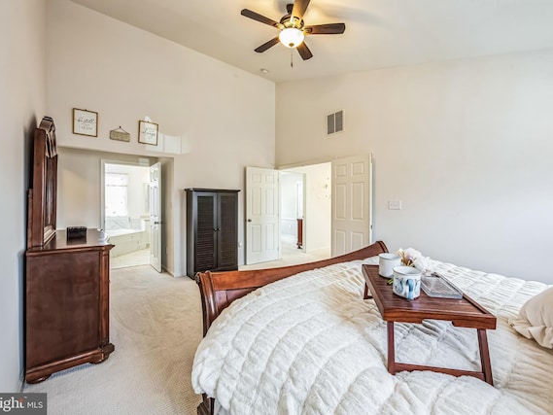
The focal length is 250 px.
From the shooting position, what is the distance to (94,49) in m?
3.60

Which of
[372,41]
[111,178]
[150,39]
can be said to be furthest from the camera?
[111,178]

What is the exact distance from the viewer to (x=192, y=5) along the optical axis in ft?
10.2

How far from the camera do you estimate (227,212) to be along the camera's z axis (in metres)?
4.62

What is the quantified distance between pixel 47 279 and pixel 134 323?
3.60 ft

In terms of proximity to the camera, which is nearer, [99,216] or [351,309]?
[351,309]

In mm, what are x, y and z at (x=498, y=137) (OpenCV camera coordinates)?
(2651, -835, 2837)

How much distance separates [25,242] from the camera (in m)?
1.90

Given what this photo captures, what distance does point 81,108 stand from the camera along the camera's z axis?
11.5 feet

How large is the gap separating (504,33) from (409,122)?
1.25 meters

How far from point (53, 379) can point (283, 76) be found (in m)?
5.18

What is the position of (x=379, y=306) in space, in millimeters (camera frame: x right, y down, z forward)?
(412, 394, 971)

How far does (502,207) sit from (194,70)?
5002 millimetres

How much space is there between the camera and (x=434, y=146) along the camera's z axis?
3242 millimetres

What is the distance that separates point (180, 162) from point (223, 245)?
160cm

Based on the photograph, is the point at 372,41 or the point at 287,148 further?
the point at 287,148

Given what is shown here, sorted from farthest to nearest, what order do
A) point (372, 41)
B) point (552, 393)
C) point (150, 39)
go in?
point (150, 39) > point (372, 41) > point (552, 393)

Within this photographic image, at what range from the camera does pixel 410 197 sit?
3439 millimetres

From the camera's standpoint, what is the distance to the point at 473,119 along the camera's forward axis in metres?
2.97

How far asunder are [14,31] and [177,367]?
2.59 m

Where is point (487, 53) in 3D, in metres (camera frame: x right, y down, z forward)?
(2.55, -1.85, 2.87)

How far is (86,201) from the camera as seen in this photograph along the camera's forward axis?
4589mm

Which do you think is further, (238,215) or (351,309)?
(238,215)
